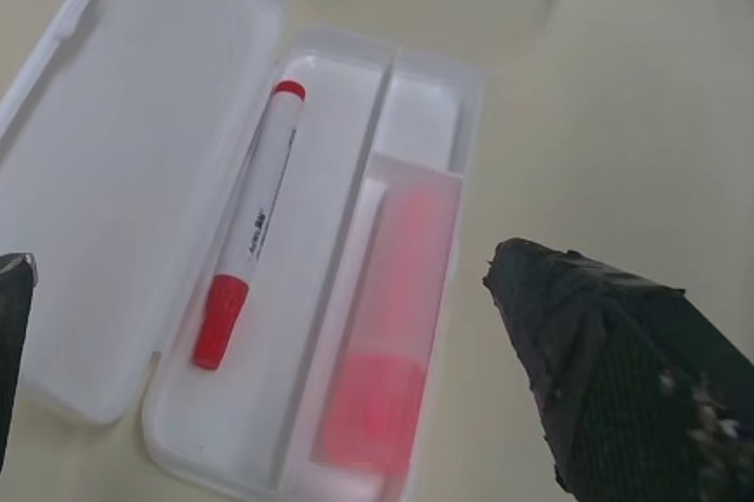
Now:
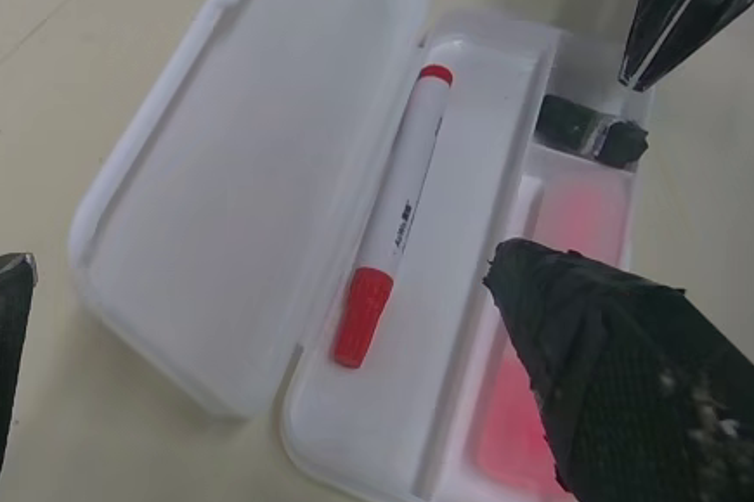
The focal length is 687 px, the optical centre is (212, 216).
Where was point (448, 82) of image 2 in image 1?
[300, 96]
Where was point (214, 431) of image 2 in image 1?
[79, 440]
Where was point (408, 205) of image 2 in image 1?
[261, 213]
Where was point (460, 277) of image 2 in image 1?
[310, 280]
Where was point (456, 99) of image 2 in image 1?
[308, 112]
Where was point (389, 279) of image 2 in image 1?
[244, 285]
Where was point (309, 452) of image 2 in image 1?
[170, 453]
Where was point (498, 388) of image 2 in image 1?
[342, 380]
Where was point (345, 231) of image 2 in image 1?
[203, 241]
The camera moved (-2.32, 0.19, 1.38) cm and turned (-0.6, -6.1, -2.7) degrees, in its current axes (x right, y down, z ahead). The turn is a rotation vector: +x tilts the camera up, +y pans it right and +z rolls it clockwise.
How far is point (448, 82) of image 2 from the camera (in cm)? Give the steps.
Same point in image 1: (300, 96)
Lens distortion: small
Without the rotation = (300, 96) rotated by (0.6, 6.1, 2.7) degrees = (382, 92)
Disparity in x = 382 - 448 = -66 px
Pixels from centre = 382 - 212 = 170 px
Depth = (focal length * move right - pixels from centre * move ahead) / disparity = (687 * (-2.32) - 170 * 1.38) / (-66) = (-1593.84 - 234.6) / (-66) = -1828.44 / (-66) = 27.7 cm
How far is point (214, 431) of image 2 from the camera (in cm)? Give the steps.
Same point in image 1: (79, 440)
Lens distortion: small
Without the rotation = (79, 440) rotated by (0.6, 6.1, 2.7) degrees = (144, 424)
Disparity in x = 144 - 214 = -70 px
Pixels from centre = 144 - 212 = -68 px
Depth = (focal length * move right - pixels from centre * move ahead) / disparity = (687 * (-2.32) - (-68) * 1.38) / (-70) = (-1593.84 - (-93.84)) / (-70) = -1500 / (-70) = 21.4 cm
